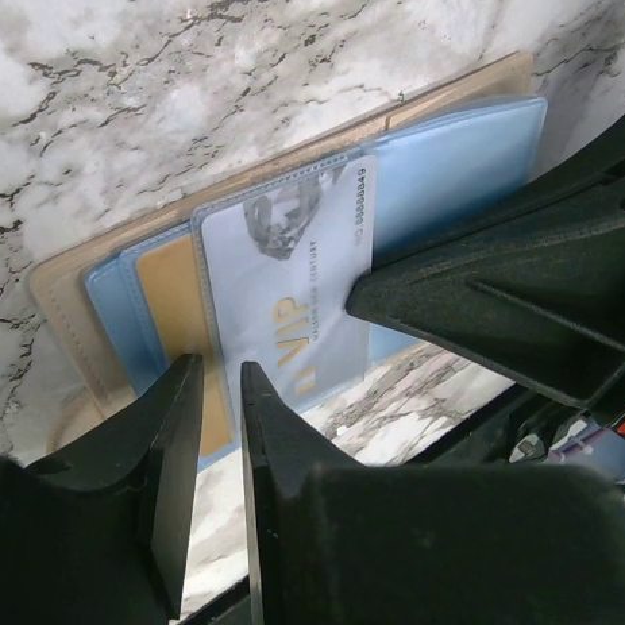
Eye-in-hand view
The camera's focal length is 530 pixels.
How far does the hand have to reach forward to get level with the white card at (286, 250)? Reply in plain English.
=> Only counting the approach direction, the white card at (286, 250) is forward of the fingertip plane by 2.5 cm.
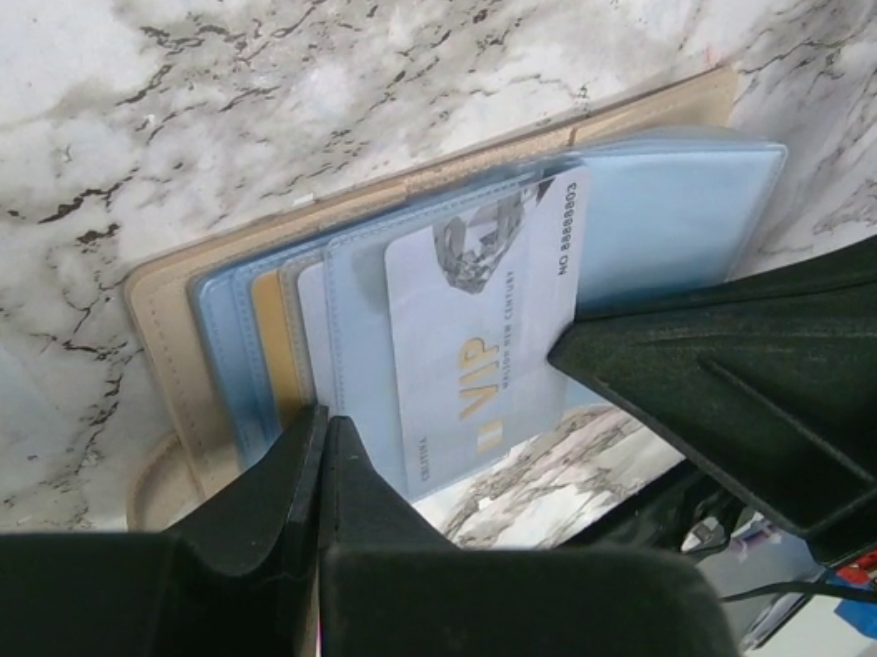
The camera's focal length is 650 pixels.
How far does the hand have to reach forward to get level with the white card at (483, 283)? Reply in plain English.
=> Only counting the approach direction, the white card at (483, 283) is forward of the fingertip plane by 2.7 cm.
